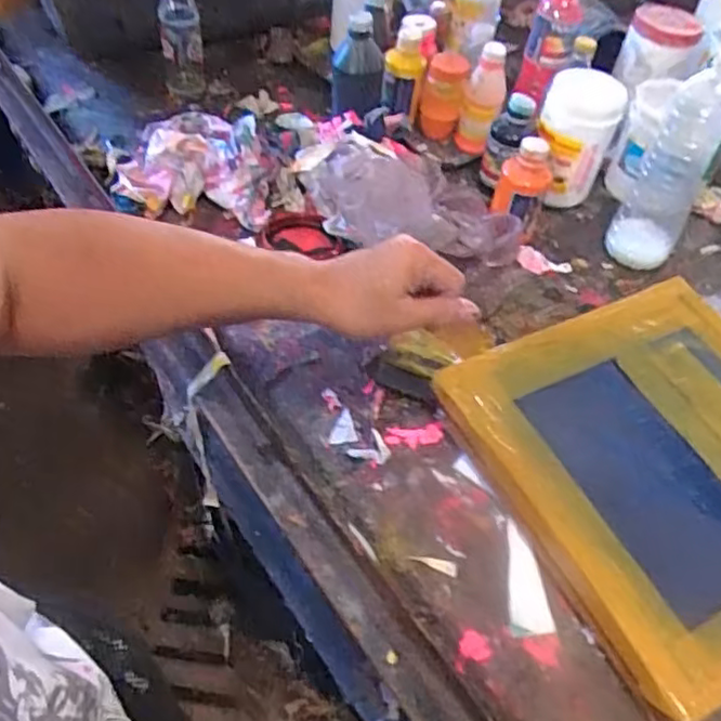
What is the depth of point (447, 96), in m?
0.946
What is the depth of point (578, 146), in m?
0.846
